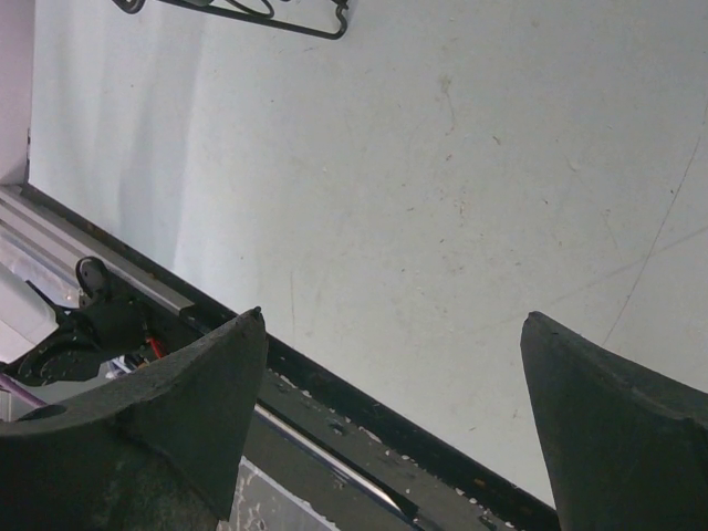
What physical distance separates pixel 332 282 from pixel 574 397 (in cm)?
33.2

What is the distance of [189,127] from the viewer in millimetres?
478

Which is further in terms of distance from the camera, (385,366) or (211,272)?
(211,272)

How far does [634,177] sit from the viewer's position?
0.287 m

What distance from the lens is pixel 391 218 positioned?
0.384 meters

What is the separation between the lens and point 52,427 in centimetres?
6.5

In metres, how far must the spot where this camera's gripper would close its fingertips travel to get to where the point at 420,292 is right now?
0.237

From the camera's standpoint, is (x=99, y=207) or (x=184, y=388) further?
(x=99, y=207)

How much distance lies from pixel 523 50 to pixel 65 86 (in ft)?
1.678

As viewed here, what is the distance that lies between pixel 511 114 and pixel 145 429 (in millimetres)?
307

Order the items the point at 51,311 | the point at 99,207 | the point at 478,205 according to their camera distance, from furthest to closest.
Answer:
the point at 99,207 > the point at 51,311 > the point at 478,205

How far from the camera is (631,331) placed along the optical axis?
0.305m

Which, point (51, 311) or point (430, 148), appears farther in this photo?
point (51, 311)

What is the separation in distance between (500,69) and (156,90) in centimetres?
34.6

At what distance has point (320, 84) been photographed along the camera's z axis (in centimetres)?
39.3

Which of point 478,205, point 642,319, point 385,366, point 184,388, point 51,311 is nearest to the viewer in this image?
point 184,388

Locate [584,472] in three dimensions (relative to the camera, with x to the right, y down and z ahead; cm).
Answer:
(4.8, 4.4, 9.6)

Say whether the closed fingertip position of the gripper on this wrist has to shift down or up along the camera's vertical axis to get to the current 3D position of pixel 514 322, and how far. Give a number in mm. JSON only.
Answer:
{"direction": "down", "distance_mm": 26}

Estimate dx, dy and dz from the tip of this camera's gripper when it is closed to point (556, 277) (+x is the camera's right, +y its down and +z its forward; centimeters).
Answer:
(13.1, -0.9, 17.5)

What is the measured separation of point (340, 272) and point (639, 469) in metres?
0.352

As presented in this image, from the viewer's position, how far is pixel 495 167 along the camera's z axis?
0.332m

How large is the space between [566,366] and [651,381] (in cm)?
2.1

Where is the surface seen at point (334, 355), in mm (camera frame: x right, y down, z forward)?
(-17, 82, 441)

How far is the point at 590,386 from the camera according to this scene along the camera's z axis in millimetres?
92

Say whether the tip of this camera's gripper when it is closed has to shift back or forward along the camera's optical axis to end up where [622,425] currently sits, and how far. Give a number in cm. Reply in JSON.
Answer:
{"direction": "back", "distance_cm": 7.0}

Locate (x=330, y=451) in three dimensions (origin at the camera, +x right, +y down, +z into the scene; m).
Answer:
(-0.022, 0.180, 0.464)

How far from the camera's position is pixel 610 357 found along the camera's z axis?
99 millimetres
